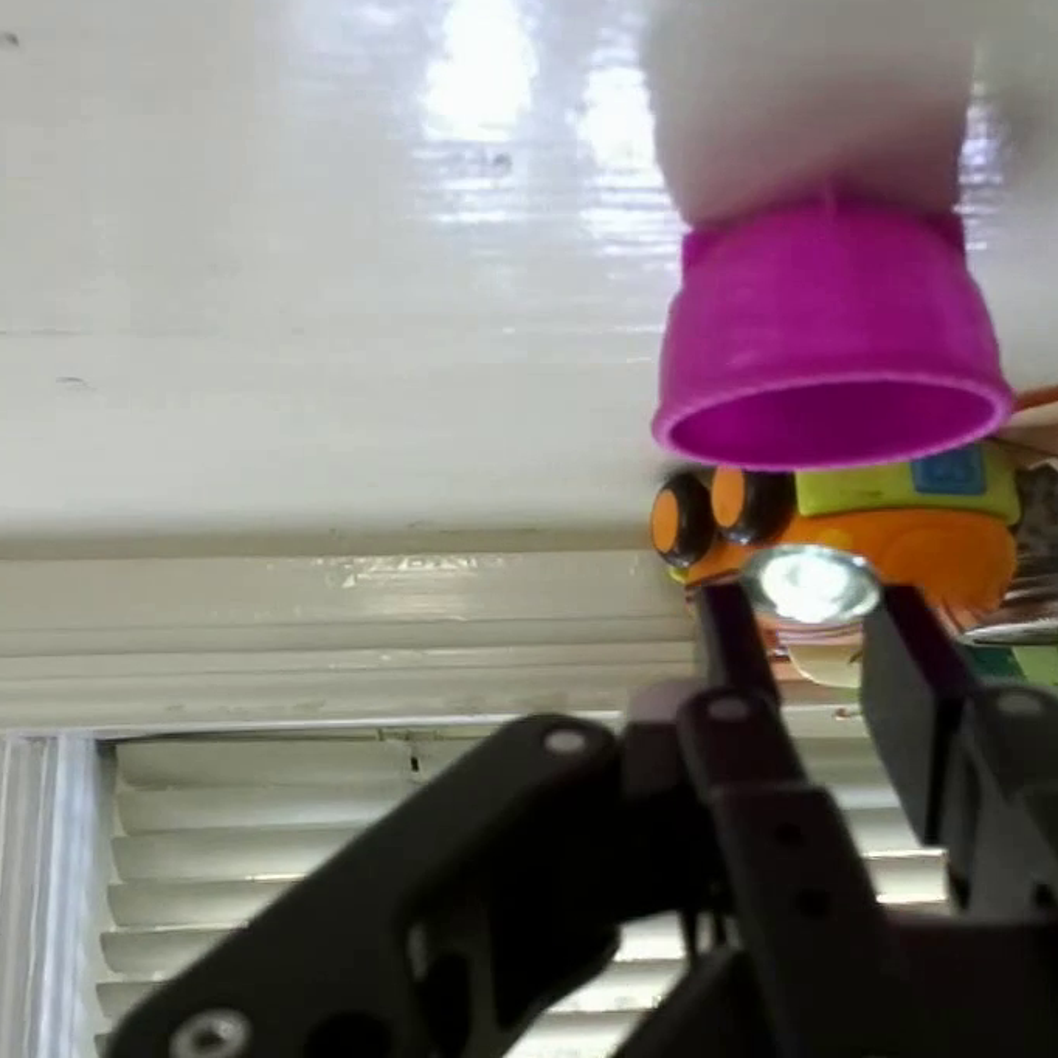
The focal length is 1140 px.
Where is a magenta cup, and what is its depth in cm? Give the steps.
Pixel: (832, 357)
Edges: (663, 347), (991, 322)
Apparent size = √((991 - 663)² + (347 - 322)²) = 329 px
Physical size ≈ 5.0 cm
Distance from the camera = focal length · physical size / apparent size = 1140 · 5.0 / 329 = 17.3 cm
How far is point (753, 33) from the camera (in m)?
0.14
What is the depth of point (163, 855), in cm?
48.7
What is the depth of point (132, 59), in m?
0.14
